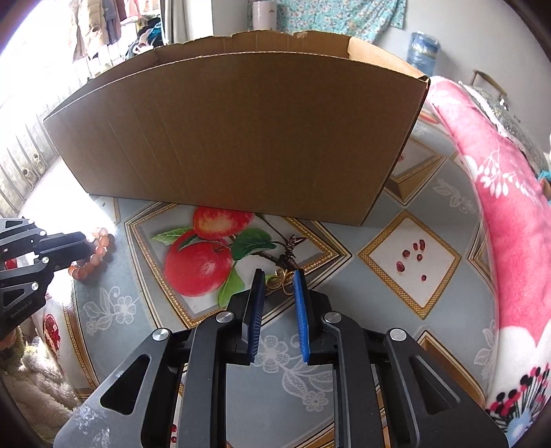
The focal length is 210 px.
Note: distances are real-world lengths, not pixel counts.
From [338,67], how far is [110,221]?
0.208 meters

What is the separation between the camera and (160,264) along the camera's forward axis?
12.9cm

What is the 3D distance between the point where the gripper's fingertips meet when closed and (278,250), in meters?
0.023

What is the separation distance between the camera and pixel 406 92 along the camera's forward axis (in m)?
0.062

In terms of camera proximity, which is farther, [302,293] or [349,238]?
[349,238]

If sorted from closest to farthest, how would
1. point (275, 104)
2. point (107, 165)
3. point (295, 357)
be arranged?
1. point (275, 104)
2. point (295, 357)
3. point (107, 165)

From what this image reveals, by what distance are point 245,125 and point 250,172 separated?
31 mm

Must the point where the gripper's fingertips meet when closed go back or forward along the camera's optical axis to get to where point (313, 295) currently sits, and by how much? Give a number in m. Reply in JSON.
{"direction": "back", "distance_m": 0.035}

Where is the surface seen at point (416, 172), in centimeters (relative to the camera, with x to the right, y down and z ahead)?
(14.2, -5.7, 18.5)

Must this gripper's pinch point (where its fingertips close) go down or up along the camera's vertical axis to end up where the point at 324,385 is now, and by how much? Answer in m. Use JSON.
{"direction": "down", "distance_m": 0.051}

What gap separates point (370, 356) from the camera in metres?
0.061

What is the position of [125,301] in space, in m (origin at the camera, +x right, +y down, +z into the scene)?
(-0.109, 0.053, 0.111)

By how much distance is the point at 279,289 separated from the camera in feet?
0.406

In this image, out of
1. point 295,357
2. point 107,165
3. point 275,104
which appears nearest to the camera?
point 275,104

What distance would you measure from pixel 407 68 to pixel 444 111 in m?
0.502

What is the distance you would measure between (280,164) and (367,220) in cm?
8.4

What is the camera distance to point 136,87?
0.225ft

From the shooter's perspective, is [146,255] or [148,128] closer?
[148,128]

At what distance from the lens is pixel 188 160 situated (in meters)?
0.114

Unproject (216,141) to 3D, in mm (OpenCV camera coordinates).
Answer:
(-34, -44, 100)

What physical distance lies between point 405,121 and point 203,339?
0.120m

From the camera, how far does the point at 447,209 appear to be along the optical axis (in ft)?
0.507

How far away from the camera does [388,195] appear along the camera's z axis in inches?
6.56

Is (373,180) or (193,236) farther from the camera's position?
(193,236)

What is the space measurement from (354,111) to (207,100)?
0.065 m

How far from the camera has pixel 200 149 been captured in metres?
0.106

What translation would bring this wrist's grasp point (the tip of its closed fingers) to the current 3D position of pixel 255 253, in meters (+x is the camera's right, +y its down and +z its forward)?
(-0.018, -0.019, 0.008)
